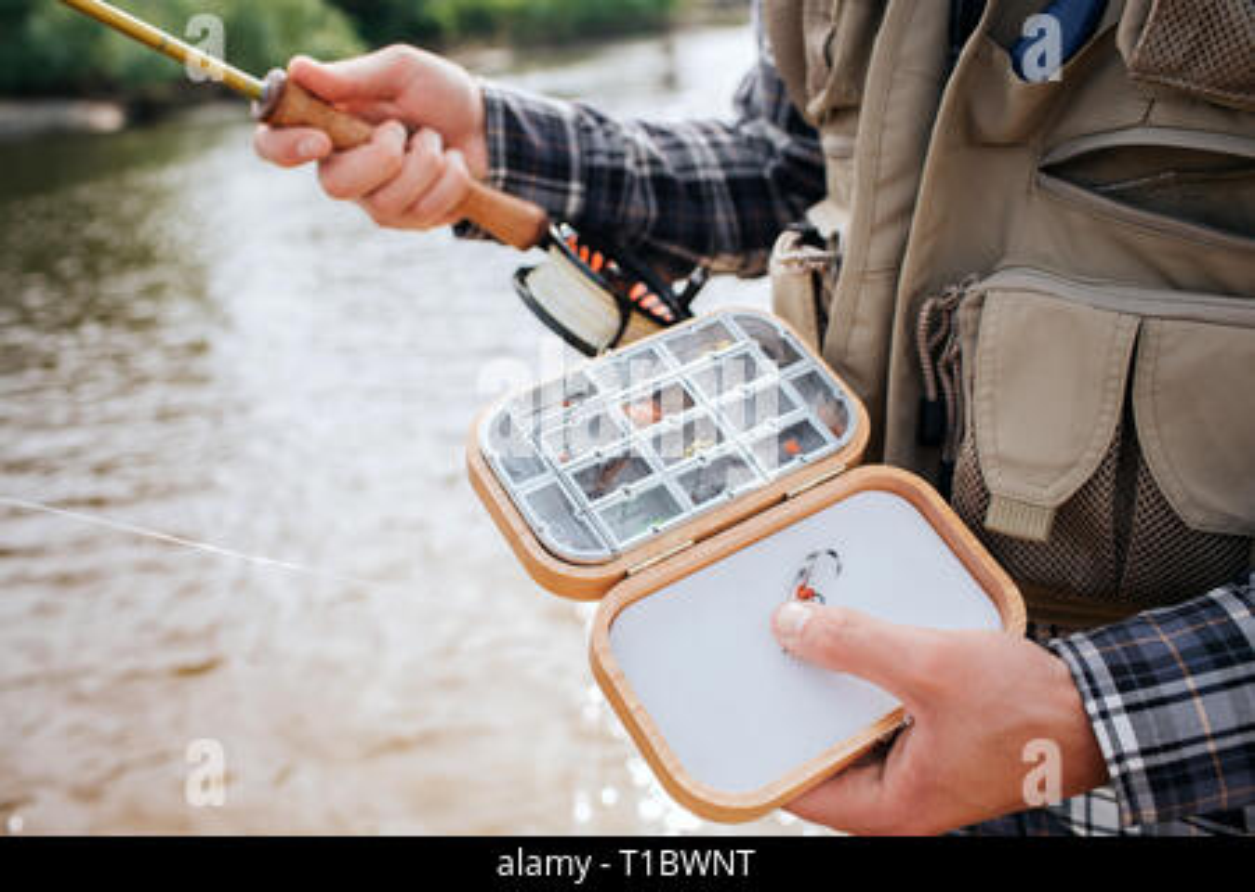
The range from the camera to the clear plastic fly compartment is 56 cm.
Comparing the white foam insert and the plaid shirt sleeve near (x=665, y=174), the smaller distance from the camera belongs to the white foam insert.
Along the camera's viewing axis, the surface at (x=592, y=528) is 54 cm out.
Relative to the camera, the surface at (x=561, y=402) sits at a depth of 57 cm.
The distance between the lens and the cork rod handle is 63 cm.
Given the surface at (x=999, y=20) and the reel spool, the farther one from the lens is the reel spool.
